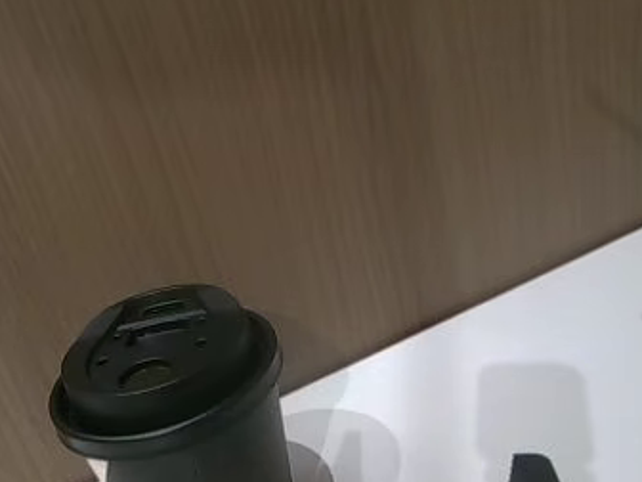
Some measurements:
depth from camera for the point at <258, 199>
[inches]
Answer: Relative to the camera, the point at <258, 199> sits at a depth of 15.0 inches.
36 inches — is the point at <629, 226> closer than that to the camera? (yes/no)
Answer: Yes.
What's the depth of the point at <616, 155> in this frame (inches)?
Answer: The range from the camera to the point at <616, 155> is 19.0 inches.
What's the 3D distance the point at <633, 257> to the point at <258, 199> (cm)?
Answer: In the real scene, the point at <633, 257> and the point at <258, 199> are separated by 24.8 centimetres, point to point.
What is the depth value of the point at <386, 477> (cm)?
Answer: Seen from the camera, the point at <386, 477> lies at a depth of 33.8 centimetres.
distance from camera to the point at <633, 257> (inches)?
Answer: The depth of the point at <633, 257> is 18.7 inches.
